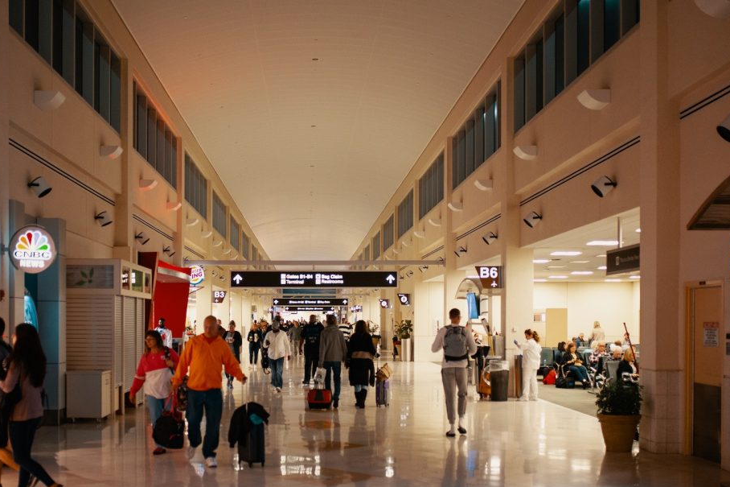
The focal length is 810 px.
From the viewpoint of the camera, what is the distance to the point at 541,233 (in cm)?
1612

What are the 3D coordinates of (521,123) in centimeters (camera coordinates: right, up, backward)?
(324, 248, -1704)

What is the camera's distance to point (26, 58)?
11320mm

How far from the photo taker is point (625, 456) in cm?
965

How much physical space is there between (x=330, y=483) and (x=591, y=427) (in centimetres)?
605

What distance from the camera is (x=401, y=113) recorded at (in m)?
24.0

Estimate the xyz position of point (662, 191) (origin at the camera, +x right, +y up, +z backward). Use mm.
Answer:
(3568, 624, -9907)

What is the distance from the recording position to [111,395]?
13023mm

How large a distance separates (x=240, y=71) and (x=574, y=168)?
8976 millimetres

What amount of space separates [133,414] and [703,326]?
9.27m

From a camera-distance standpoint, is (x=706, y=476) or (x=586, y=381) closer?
(x=706, y=476)

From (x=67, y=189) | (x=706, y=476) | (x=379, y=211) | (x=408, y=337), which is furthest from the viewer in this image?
(x=379, y=211)

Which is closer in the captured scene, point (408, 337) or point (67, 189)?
point (67, 189)

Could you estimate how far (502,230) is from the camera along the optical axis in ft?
58.6

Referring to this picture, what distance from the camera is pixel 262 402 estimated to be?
15352 millimetres

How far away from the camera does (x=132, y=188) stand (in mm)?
17488

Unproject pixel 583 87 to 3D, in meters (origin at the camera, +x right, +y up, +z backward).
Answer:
(3.44, 2.46, -13.01)

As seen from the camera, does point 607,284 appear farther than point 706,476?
Yes

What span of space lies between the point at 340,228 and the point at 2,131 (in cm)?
4205

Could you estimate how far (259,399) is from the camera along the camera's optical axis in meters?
16.0

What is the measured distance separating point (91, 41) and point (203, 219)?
14094 millimetres

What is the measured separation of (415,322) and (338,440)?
862 inches

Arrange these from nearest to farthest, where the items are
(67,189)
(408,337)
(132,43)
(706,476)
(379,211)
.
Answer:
(706,476) < (67,189) < (132,43) < (408,337) < (379,211)
